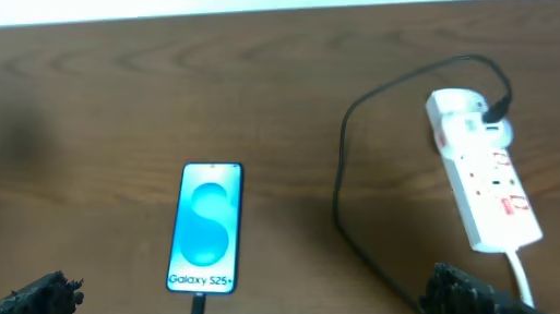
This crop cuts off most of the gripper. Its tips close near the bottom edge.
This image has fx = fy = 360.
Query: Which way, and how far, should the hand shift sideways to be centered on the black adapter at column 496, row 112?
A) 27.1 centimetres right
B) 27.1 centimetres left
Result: A) 27.1 centimetres right
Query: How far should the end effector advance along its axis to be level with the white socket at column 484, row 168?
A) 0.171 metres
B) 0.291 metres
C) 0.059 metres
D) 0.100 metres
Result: B) 0.291 metres
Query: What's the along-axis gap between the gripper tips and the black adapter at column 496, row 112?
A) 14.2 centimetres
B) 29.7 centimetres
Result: B) 29.7 centimetres
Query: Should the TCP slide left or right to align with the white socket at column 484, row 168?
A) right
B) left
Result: A) right
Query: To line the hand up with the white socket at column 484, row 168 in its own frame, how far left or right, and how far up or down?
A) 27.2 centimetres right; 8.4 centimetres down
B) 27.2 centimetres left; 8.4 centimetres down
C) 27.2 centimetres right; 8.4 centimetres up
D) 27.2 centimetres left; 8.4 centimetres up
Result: A) 27.2 centimetres right; 8.4 centimetres down
